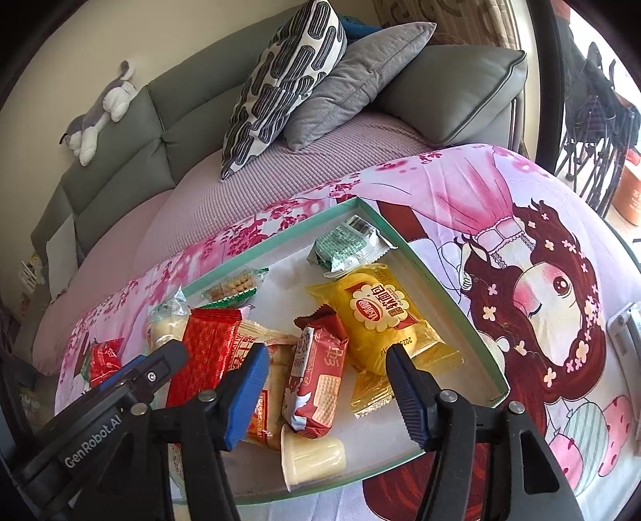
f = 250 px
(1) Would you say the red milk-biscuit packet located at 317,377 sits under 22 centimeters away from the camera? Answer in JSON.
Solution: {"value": true}
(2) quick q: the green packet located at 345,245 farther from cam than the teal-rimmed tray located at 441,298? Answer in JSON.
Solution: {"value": true}
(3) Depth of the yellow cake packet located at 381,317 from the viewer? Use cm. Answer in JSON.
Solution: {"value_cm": 14.0}
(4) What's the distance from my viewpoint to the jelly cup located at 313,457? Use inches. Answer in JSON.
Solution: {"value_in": 4.5}
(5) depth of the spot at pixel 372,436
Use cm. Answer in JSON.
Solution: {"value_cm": 13.8}
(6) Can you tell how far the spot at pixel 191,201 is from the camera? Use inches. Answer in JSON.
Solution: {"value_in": 17.7}
